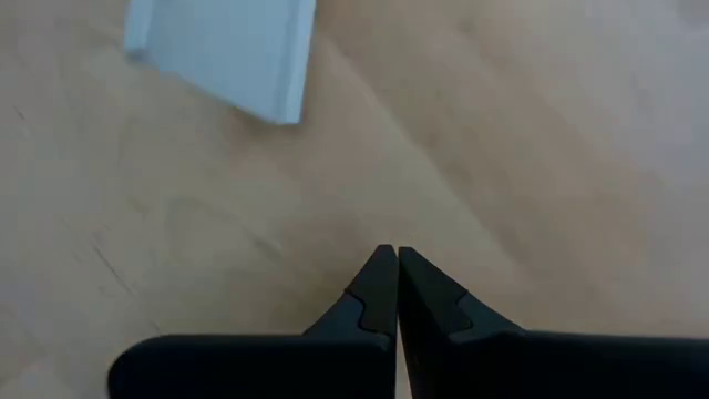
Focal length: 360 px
### Tell me how far into the scene the spot at (232,232) sits, measured from the camera.
A: 4.6 inches
B: 7.7 inches
A

### If I'm looking through this camera, how far away is the spot at (96,29)?
A: 2.6 inches
B: 0.8 inches
C: 1.5 inches
D: 4.8 inches
D

### What distance is the spot at (394,100) from the camera at?
A: 10.0 inches
B: 5.1 inches
C: 2.6 inches
D: 19.6 inches
B

### At what distance from the camera does the spot at (497,134) appear?
A: 3.0 inches
B: 9.1 inches
C: 5.2 inches
D: 16.1 inches
C

### Distance from the spot at (497,134) to the spot at (96,29)?
A: 5.8 inches
B: 10.4 inches
A

### Tell me the distance from the camera to the spot at (139,175).
A: 4.6 inches
B: 8.0 inches
A

